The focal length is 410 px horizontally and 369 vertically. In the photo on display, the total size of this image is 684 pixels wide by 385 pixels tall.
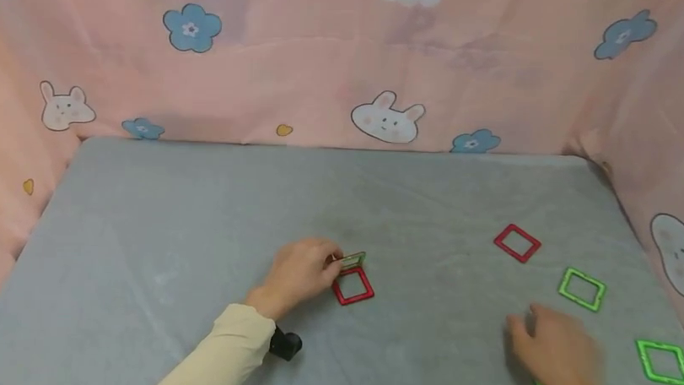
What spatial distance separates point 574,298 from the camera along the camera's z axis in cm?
67.2

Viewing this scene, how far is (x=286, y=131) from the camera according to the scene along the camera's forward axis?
767 mm

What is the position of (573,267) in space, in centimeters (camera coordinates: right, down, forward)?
(35.2, 12.4, 70.2)

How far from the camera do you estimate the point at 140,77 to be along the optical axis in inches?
25.28

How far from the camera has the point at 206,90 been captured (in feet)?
2.232

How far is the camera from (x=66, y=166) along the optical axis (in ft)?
2.355

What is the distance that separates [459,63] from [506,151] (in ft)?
0.799

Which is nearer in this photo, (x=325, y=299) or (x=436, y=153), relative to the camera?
(x=325, y=299)

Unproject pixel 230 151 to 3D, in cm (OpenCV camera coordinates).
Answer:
(-22.5, -9.2, 79.5)

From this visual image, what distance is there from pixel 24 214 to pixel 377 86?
647mm

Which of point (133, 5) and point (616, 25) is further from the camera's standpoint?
point (616, 25)

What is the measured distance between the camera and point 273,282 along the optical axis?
52.5 centimetres

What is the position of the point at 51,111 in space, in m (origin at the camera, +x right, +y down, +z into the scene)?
(-0.531, -0.162, 0.670)

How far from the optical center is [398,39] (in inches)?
24.51

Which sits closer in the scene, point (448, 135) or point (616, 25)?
point (616, 25)

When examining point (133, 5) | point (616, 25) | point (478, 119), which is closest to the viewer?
point (133, 5)

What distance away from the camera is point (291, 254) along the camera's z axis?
1.795 ft

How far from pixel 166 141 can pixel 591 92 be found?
766mm

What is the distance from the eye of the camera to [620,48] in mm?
638

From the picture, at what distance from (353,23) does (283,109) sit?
0.698 feet

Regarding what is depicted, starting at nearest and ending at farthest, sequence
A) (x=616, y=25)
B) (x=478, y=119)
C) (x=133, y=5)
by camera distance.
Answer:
(x=133, y=5) < (x=616, y=25) < (x=478, y=119)

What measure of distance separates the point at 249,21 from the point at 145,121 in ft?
0.996

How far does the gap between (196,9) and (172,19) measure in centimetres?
4.1
